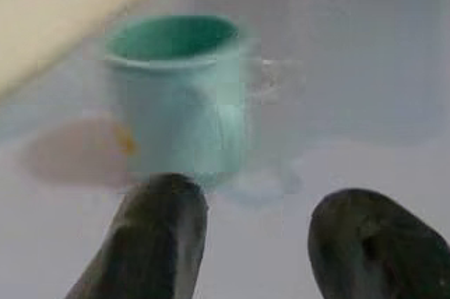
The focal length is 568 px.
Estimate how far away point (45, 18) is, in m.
0.493
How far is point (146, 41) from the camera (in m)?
0.331
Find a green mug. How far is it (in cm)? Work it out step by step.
Location: (178, 88)
Edges: (113, 101), (247, 101)
Apparent size = 247 - 113 = 134 px
Actual size ≈ 7.3 cm
Depth = focal length * actual size / apparent size = 568 * 7.3 / 134 = 30.9 cm
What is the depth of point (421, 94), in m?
0.409
